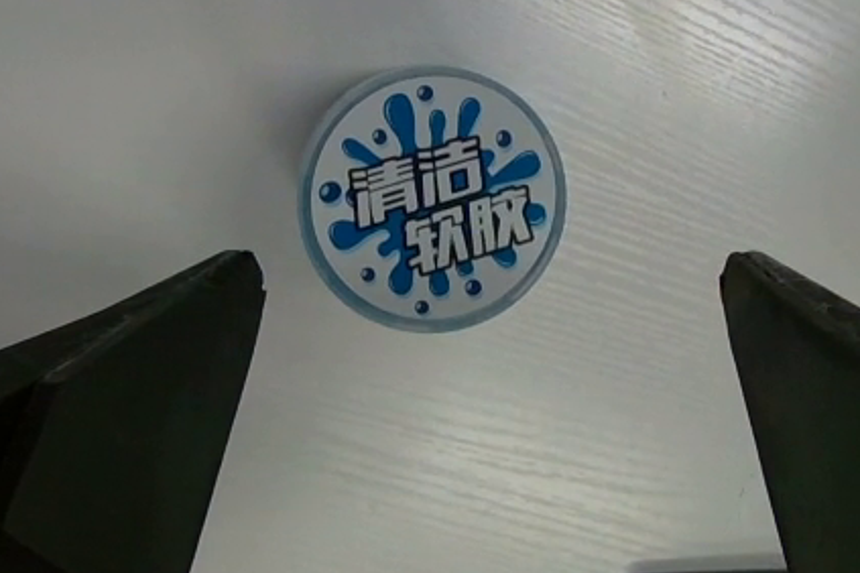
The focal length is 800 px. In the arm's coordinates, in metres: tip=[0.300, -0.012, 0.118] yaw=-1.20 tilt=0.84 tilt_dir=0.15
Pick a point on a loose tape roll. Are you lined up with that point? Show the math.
Loose tape roll: at (434, 200)
Going straight down, the gripper lands at: (456, 236)
Error right in the picture ≈ -0.005 m
Error up in the picture ≈ 0.009 m
Picture right, in the arm's axes = (cos(yaw), sin(yaw)) = (cos(-1.20), sin(-1.20)) = (0.362, -0.932)
Picture up, in the arm's axes = (-sin(yaw), cos(yaw)) = (0.932, 0.362)
Move = error right · picture right + error up · picture up = -0.005 · (0.362, -0.932) + 0.009 · (0.932, 0.362) = (0.007, 0.008) m
New position = tip + move = (0.300, -0.012) + (0.007, 0.008) = (0.307, -0.004) m
Length of the move = √(0.007² + 0.008²) = 0.011 m
Lined up (within 0.02 m)? 0.011 < 0.02, so yes
